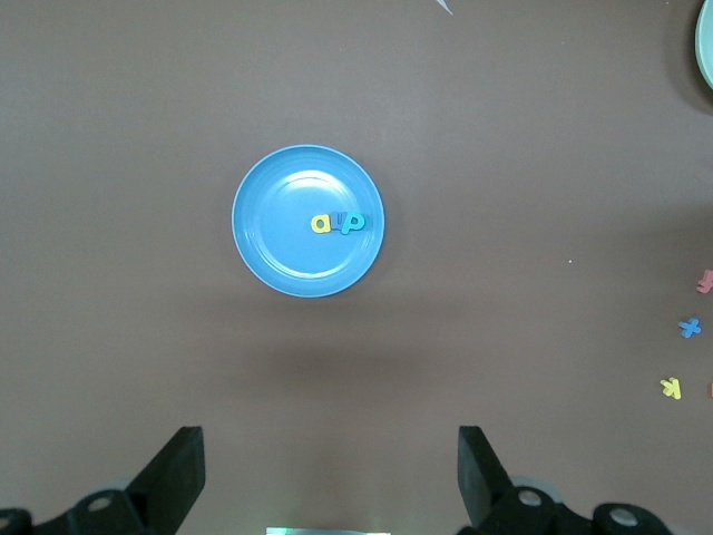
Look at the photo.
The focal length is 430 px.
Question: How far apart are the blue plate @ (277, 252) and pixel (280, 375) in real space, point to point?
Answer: approximately 17.8 cm

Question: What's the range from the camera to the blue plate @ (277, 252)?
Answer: approximately 58.2 cm

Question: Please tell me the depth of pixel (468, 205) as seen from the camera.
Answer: approximately 58.5 cm

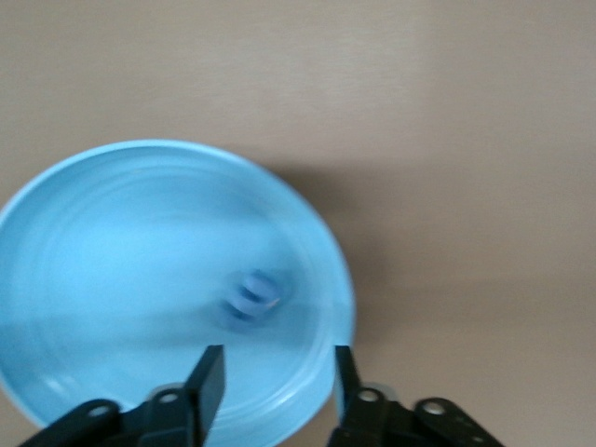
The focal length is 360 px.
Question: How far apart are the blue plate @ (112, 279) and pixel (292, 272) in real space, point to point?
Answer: approximately 10.3 cm

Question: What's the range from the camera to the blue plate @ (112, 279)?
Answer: approximately 20.4 cm

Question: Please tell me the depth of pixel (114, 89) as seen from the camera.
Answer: approximately 18.6 cm

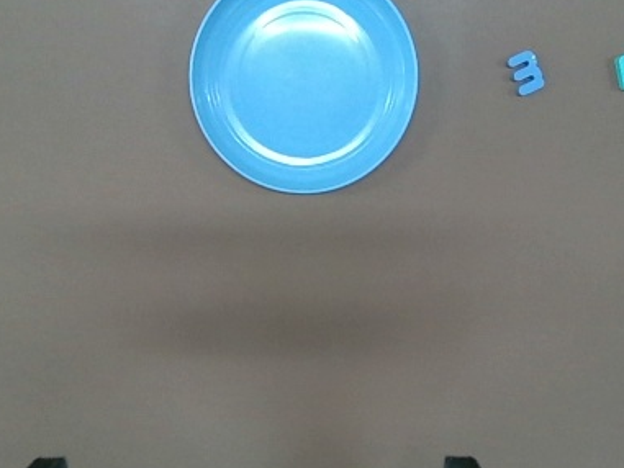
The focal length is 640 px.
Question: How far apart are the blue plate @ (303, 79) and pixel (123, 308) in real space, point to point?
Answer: approximately 28.1 cm

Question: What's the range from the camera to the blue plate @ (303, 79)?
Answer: approximately 56.4 cm

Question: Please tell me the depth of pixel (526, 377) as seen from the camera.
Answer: approximately 65.1 cm

